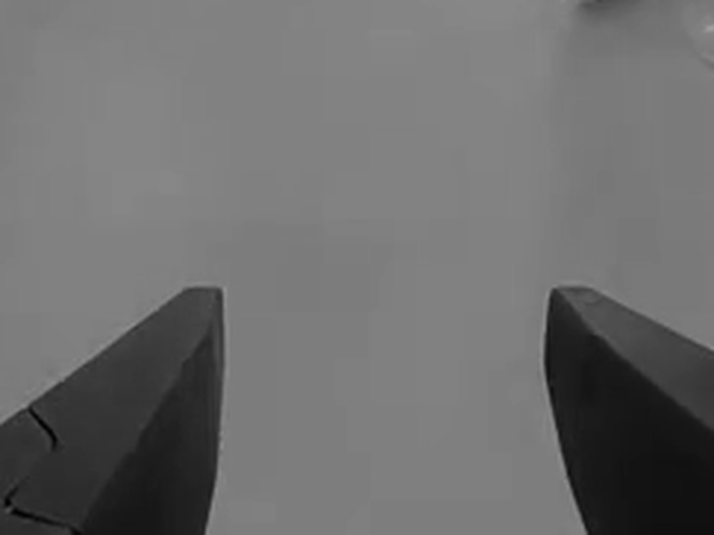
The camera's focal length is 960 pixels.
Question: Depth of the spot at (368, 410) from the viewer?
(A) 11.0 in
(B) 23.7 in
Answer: (A) 11.0 in

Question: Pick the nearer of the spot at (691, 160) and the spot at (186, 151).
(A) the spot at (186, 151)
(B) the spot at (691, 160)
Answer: (B) the spot at (691, 160)

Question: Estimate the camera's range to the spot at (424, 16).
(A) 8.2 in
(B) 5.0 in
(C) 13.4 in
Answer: (C) 13.4 in

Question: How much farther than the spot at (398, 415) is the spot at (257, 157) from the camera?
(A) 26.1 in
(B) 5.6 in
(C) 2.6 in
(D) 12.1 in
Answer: (C) 2.6 in

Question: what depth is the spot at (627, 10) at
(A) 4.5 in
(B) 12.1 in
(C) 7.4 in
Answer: (B) 12.1 in

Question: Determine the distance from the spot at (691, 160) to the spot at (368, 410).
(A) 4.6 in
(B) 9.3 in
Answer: (A) 4.6 in

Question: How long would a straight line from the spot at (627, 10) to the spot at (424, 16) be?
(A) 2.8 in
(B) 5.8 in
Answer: (A) 2.8 in

